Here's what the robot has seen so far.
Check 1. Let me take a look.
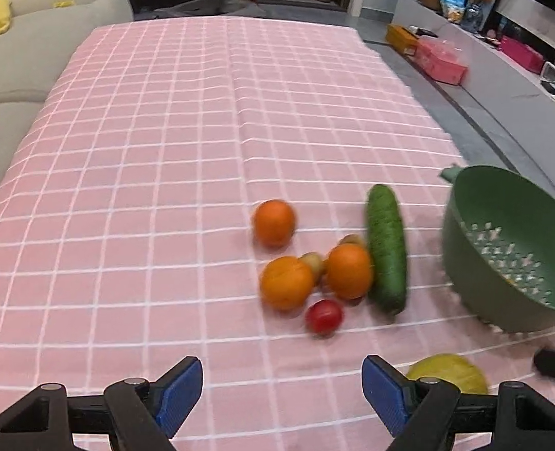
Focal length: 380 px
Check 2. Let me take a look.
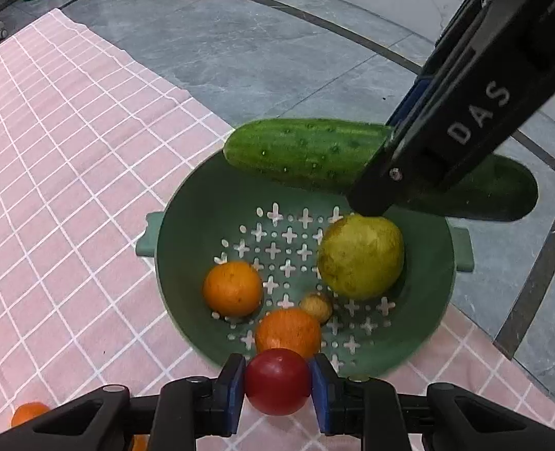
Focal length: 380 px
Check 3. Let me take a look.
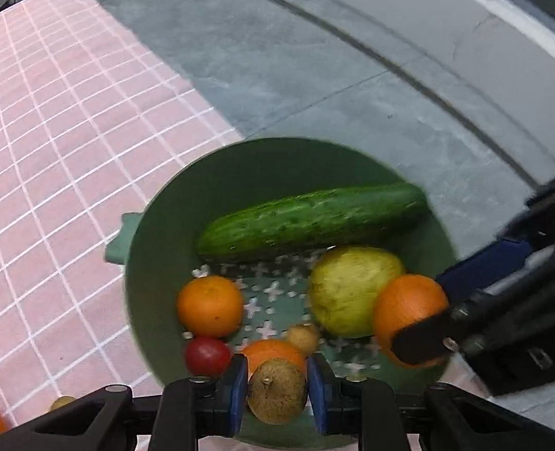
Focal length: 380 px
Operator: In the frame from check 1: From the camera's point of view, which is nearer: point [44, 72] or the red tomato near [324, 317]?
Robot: red tomato near [324, 317]
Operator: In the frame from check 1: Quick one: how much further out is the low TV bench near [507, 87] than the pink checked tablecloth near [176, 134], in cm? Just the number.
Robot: 107
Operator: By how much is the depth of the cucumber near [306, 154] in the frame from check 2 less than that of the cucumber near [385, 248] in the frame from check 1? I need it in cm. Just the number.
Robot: 16
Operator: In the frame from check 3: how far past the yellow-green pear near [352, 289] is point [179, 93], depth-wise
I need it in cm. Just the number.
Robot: 16
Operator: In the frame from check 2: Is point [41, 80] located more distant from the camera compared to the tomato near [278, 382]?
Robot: Yes
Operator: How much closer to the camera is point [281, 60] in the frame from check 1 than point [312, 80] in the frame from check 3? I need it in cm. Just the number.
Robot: 35
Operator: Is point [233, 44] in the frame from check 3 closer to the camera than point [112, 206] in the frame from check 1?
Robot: No
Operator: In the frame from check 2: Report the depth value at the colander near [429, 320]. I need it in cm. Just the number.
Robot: 22
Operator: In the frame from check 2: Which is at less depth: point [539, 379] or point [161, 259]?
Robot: point [161, 259]
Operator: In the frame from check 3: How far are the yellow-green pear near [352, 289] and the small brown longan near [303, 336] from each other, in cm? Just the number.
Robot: 4
